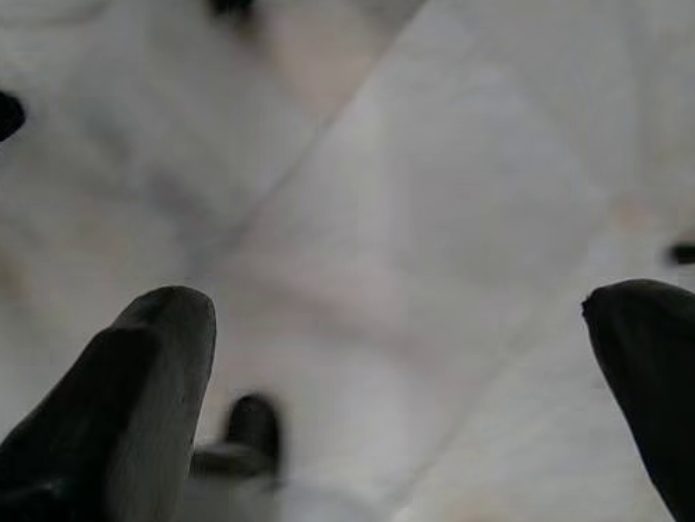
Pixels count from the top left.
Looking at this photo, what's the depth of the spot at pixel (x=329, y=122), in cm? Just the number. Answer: 63.6
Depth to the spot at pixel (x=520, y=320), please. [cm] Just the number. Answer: 63.9
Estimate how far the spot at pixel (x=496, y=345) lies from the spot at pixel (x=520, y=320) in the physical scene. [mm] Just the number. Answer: 39
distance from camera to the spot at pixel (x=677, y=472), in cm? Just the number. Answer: 8.1
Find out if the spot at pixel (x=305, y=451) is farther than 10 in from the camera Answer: yes
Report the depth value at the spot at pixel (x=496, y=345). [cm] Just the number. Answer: 63.7
